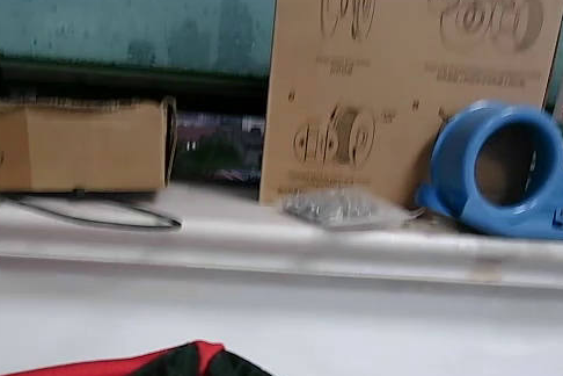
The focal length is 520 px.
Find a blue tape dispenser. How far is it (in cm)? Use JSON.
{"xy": [555, 209], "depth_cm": 35.9}
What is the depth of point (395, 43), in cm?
36.7
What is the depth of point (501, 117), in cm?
33.7
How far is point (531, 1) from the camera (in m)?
0.365
